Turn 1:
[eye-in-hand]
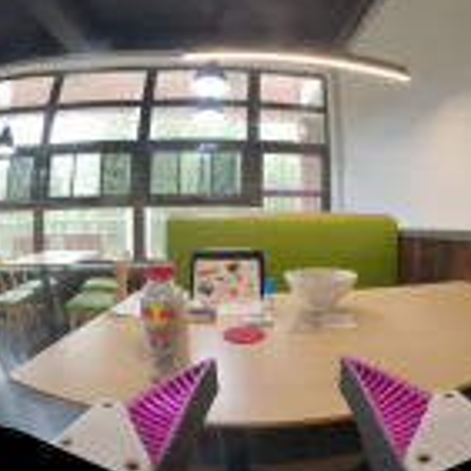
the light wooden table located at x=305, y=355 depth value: 46 centimeters
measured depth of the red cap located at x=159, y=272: 36 centimeters
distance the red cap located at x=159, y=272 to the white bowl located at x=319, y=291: 44 centimeters
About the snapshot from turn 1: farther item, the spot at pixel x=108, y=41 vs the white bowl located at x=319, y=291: the spot at pixel x=108, y=41
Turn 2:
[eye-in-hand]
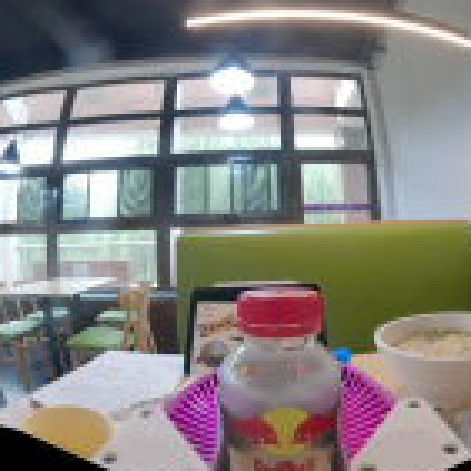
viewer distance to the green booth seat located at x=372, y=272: 99 centimeters
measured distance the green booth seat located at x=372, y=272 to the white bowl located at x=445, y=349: 75 centimeters
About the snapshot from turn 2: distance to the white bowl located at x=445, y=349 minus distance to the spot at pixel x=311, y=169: -259 centimeters
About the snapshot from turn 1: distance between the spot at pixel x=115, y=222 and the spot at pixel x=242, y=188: 156 centimeters
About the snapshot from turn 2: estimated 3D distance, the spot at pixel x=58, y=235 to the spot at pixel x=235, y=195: 211 centimeters
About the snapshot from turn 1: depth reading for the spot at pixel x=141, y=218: 330 centimeters
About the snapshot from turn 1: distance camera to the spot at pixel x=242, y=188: 337 centimeters
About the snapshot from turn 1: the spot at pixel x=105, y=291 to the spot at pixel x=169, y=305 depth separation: 195 centimeters
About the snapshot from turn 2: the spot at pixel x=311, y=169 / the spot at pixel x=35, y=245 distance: 328 centimeters
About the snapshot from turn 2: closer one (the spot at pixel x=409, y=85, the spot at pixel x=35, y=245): the spot at pixel x=409, y=85
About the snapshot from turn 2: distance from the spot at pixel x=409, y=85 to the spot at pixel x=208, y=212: 223 centimeters
